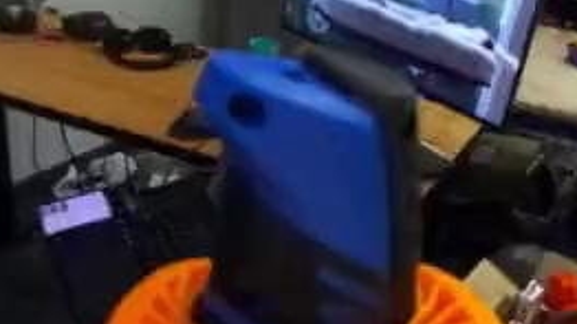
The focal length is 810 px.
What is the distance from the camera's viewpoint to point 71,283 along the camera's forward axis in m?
1.064

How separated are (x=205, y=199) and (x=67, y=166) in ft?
6.938

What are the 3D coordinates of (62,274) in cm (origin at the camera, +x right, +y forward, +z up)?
(-30.6, 108.3, -15.3)

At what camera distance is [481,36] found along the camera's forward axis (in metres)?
1.478

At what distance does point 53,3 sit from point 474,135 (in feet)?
5.760

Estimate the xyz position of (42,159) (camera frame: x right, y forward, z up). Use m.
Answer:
(-0.953, 3.135, 0.006)

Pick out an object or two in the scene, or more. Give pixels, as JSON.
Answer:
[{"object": "screwdriver", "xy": [302, 210]}]

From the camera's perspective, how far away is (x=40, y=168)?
3132 mm

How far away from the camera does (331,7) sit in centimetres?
175.4

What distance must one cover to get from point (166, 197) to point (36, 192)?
1.989 meters

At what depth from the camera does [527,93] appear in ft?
7.151

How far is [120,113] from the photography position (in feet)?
6.027

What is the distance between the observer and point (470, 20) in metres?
1.492

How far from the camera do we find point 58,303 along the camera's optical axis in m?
2.522
